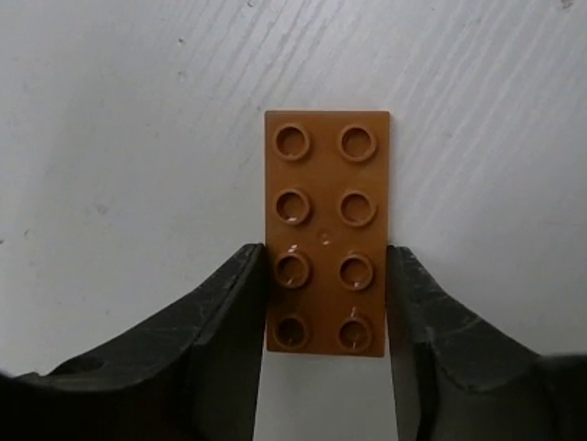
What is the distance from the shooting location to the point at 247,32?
0.148 meters

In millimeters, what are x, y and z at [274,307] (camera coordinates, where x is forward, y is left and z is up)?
(149, 5, -23)

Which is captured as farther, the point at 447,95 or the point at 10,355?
the point at 10,355

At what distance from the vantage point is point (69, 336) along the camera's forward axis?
17.2cm

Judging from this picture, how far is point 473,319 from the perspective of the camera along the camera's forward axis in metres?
0.092

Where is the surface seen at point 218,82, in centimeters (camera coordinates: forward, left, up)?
(15.2, 2.0, 3.7)

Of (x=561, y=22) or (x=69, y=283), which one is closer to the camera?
(x=561, y=22)

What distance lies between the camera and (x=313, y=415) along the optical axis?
16.1cm

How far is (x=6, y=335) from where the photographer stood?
176 mm

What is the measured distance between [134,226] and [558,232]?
0.377ft

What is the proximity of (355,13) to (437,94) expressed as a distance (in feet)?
0.097

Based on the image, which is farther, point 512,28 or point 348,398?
point 348,398

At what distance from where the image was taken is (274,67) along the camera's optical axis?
0.487ft

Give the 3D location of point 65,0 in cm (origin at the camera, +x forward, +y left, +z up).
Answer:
(15.7, 6.2, 6.0)

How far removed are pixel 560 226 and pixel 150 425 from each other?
0.115 m

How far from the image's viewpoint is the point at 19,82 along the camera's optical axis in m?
0.163

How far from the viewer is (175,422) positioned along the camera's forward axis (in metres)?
0.073

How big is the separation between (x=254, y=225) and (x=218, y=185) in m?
0.015

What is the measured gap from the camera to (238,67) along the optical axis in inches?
5.92

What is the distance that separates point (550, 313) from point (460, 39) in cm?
7.5

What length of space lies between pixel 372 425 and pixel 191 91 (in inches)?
4.13
